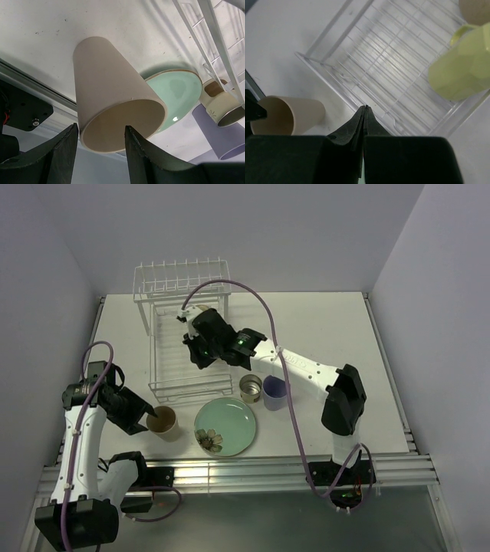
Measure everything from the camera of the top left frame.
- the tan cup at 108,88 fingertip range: 34 mm
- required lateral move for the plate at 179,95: right
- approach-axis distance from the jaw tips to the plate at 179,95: 167 mm
